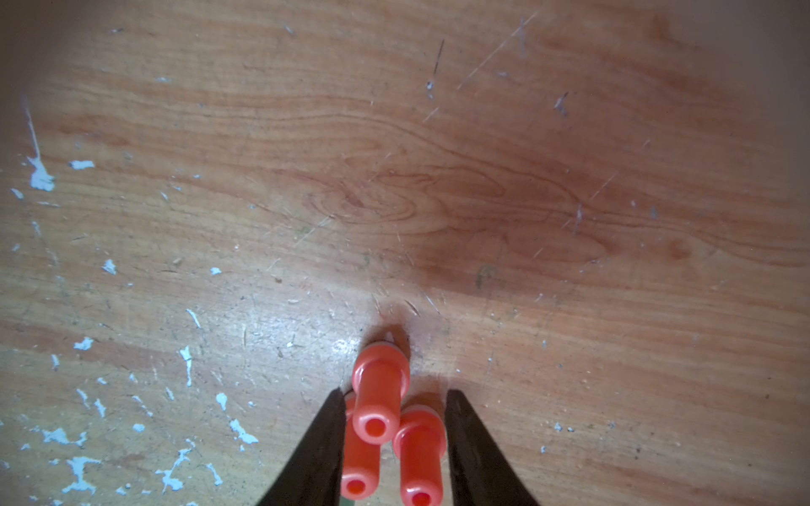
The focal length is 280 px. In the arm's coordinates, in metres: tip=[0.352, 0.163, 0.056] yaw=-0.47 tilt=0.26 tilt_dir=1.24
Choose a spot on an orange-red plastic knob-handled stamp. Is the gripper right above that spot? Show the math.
Orange-red plastic knob-handled stamp: at (381, 378)
Where the gripper would land: (401, 349)
Error right in the picture ≈ -0.008 m
Error up in the picture ≈ -0.004 m
Picture right, in the arm's axes = (cos(yaw), sin(yaw)) = (cos(-0.47), sin(-0.47)) = (0.892, -0.453)
Picture up, in the arm's axes = (-sin(yaw), cos(yaw)) = (0.453, 0.892)
Move = error right × picture right + error up × picture up = -0.008 × (0.892, -0.453) + (-0.004) × (0.453, 0.892) = (-0.009, 0.000) m
Target = tip + move = (0.352, 0.163) + (-0.009, 0.000) = (0.343, 0.163) m
Length of the move = √((-0.009)² + 0.000²) = 0.009 m
Lined up (within 0.02 m)? 0.009 < 0.02, so yes
